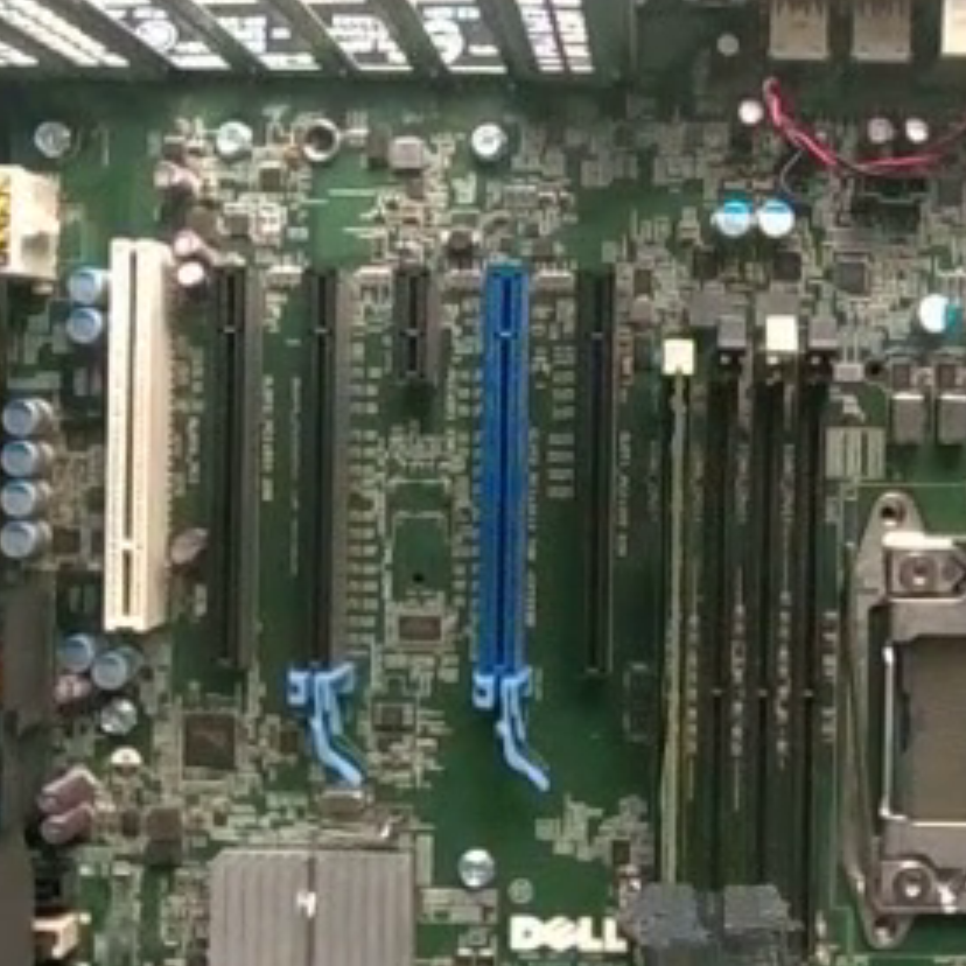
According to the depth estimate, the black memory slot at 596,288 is 30.4 cm from the camera.
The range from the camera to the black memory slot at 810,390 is 30.9 cm.
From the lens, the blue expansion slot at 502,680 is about 30.4 cm away.
